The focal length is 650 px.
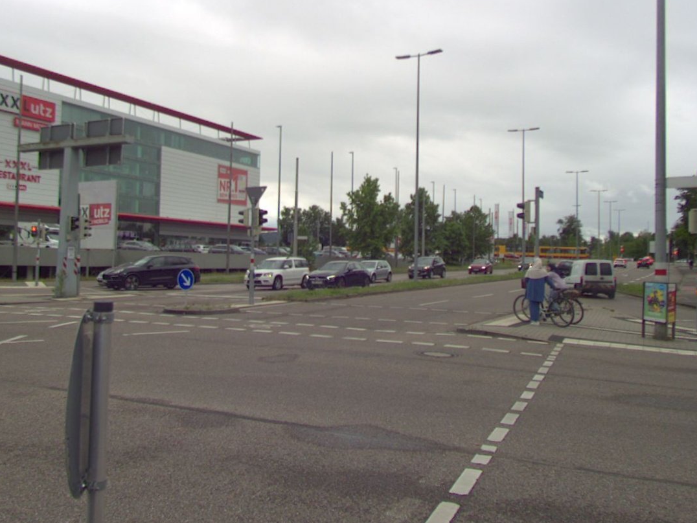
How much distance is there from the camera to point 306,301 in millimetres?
22807

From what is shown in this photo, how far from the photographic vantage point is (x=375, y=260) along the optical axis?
72.4 m

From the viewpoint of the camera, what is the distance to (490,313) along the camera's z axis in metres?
20.8

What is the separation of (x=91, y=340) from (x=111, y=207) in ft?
96.8

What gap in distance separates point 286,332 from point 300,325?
1.88 meters

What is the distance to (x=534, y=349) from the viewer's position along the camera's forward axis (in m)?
12.7

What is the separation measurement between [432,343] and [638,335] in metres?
6.17

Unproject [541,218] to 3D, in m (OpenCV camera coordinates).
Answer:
(5.10, -1.14, 17.68)

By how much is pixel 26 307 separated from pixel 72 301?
10.5 feet

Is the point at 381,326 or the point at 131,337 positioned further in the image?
the point at 381,326

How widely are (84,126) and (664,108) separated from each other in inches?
784

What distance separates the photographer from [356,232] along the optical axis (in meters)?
72.9

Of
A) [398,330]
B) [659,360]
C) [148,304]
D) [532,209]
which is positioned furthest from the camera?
[148,304]

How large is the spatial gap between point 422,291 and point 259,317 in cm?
1526

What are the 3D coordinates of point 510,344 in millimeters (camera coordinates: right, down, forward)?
(3208, 1597, 13353)

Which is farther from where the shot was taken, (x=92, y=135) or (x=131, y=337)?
(x=92, y=135)

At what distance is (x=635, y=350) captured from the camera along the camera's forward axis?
13400 mm

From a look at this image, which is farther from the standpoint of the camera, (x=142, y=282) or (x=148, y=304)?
(x=142, y=282)

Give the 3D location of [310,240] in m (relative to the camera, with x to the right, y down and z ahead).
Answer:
(-3.57, -1.94, 59.86)

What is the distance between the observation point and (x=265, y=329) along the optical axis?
14822mm

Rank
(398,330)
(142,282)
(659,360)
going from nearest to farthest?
(659,360), (398,330), (142,282)

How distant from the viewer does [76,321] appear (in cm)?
1551

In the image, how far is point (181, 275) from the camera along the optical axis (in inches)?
728
